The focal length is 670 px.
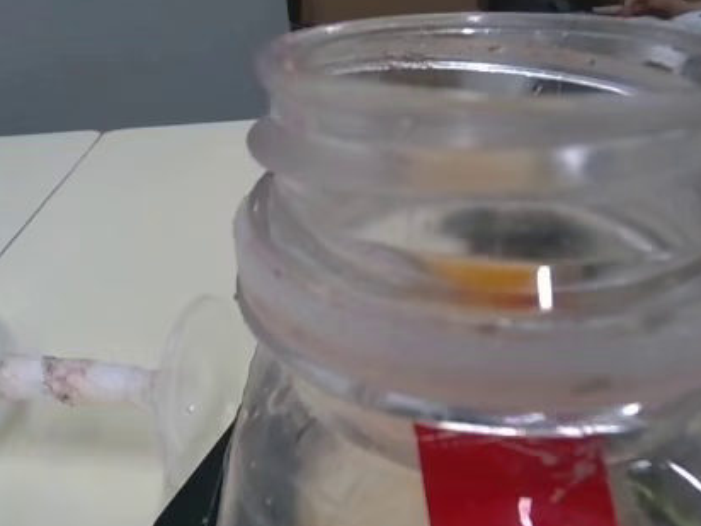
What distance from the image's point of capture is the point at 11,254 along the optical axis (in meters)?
0.426

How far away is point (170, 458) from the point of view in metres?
0.249

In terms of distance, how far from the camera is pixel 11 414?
287 mm

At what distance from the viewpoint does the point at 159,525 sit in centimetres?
7.3

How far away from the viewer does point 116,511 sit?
0.236 m

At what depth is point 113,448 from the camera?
0.263 meters

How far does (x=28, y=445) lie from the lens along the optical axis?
269 mm
